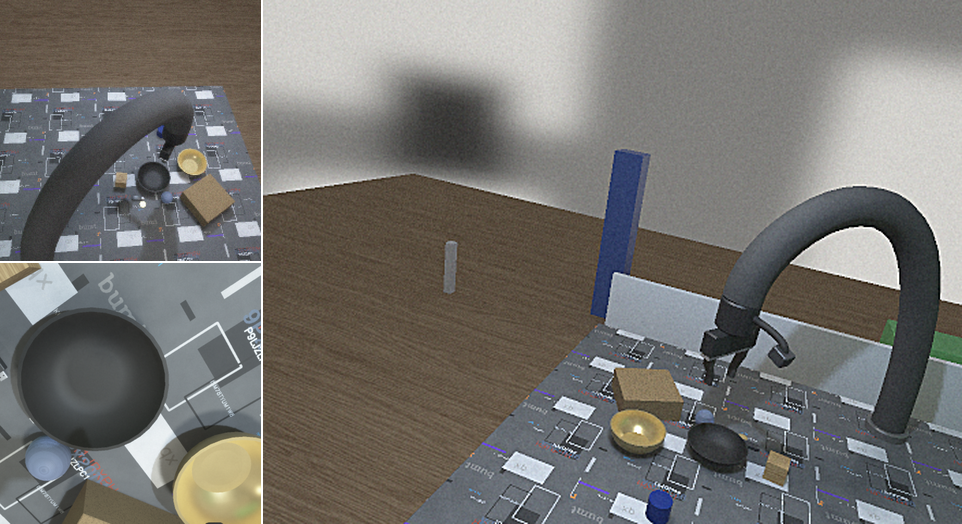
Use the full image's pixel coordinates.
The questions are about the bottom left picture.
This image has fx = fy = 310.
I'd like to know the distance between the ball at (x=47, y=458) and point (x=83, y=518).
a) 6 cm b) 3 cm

a

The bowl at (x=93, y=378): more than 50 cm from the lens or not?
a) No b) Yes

a

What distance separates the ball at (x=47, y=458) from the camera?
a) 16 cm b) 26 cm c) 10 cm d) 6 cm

b

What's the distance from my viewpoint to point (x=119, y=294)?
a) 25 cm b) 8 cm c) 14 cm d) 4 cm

a

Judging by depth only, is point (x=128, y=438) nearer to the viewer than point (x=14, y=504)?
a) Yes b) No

a

